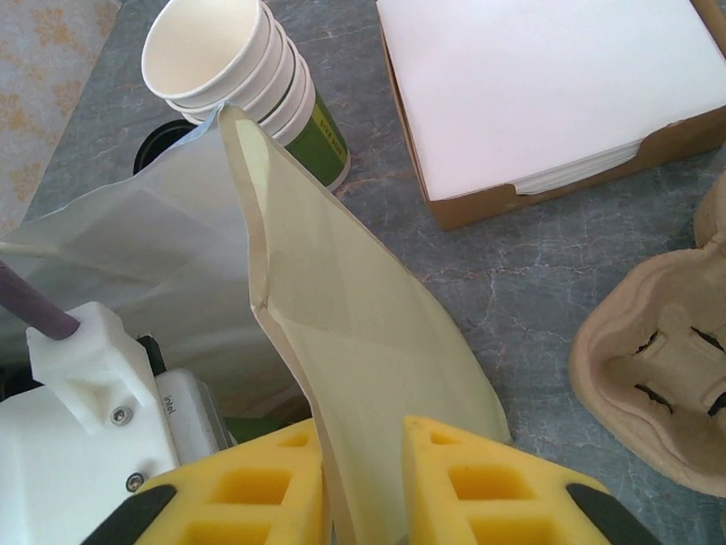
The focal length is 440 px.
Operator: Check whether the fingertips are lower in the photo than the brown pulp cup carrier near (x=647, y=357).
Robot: yes
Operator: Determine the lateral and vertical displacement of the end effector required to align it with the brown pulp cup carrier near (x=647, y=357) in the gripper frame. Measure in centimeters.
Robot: right 16.3 cm; down 8.6 cm
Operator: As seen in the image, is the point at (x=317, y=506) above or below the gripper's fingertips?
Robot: below
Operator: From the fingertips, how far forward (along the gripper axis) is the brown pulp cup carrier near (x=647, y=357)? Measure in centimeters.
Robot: about 14.0 cm
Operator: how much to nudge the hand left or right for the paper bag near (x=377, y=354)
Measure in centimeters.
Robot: right 0.2 cm
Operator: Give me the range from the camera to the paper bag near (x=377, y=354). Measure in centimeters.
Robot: about 12.1 cm
